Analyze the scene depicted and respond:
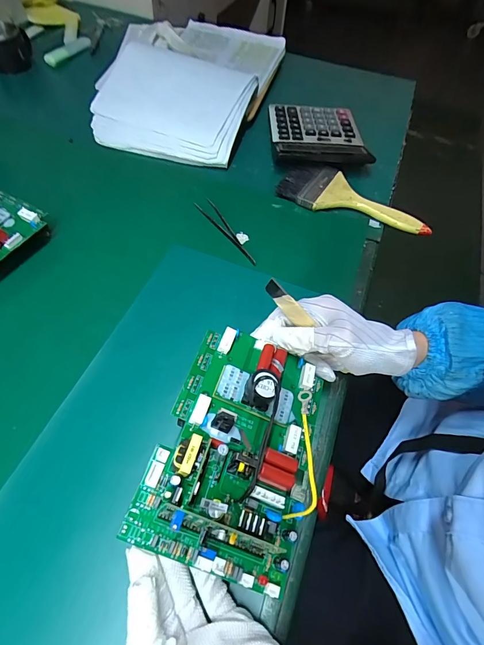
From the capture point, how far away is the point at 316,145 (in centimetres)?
53.8

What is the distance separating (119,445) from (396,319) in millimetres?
1295

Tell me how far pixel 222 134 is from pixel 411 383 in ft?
1.392

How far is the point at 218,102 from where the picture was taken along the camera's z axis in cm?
55.8

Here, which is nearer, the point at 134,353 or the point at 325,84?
the point at 134,353

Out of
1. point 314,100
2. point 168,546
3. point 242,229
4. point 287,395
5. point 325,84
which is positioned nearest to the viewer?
point 168,546

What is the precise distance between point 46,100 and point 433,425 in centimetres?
85.8

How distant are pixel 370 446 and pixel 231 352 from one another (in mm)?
275

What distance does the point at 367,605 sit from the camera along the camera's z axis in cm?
35.5

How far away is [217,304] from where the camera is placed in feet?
1.343

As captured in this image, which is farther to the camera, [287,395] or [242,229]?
[242,229]

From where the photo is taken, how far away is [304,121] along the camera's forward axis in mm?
592

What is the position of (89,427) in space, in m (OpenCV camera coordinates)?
(-0.148, 0.103, 0.344)

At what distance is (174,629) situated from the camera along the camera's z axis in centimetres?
22.3

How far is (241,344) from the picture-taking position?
0.322 meters

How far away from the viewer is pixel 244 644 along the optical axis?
8.84 inches

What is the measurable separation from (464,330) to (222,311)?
0.798 ft

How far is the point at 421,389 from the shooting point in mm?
356

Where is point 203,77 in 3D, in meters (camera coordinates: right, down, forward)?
(-0.062, -0.390, 0.563)

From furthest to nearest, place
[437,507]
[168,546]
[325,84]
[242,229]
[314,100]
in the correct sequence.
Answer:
[314,100] > [325,84] > [242,229] > [437,507] > [168,546]

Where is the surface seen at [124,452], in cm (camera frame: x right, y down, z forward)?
(-11.4, 12.6, 34.2)

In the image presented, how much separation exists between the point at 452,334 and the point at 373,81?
0.683m
